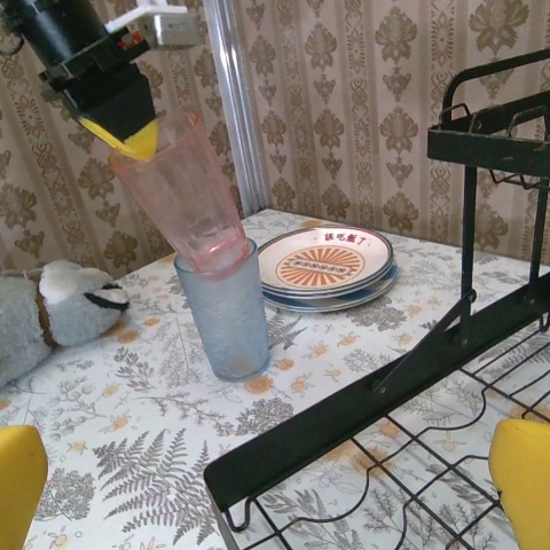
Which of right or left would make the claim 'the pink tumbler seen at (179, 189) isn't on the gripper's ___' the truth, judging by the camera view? right
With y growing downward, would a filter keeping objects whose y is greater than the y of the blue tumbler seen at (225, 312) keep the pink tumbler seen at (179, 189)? no
